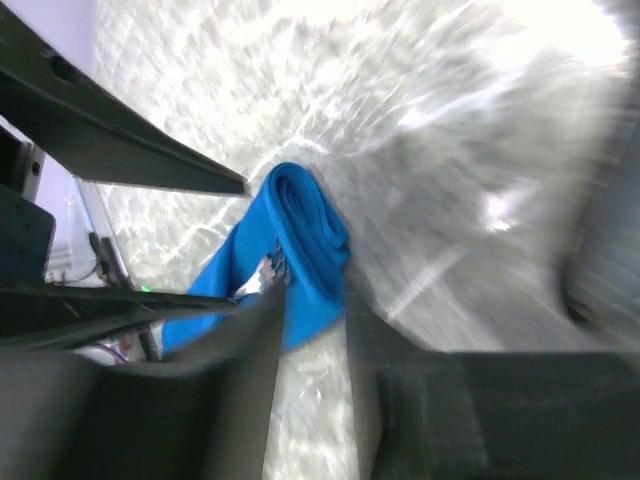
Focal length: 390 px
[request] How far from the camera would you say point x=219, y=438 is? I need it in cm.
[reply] Close to 6.2 centimetres.
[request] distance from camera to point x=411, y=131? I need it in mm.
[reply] About 170 millimetres.
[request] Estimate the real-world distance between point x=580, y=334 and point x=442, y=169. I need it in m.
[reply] Looks like 0.078 metres.
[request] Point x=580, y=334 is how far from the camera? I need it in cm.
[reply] Maybe 13.2 centimetres.
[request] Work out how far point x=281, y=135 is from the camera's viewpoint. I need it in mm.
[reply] Somewhere near 235 millimetres.
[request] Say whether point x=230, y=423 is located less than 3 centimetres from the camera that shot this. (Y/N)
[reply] N
